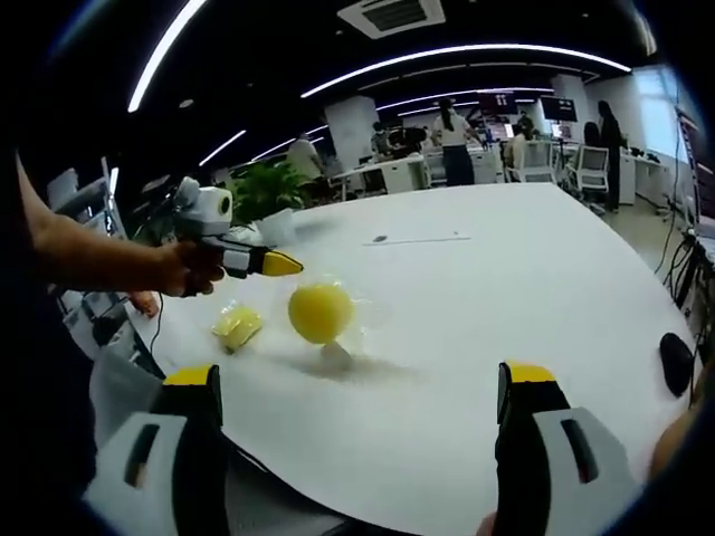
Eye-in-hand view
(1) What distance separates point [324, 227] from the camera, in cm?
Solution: 94.2 cm
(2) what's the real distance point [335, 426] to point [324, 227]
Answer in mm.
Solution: 806 mm
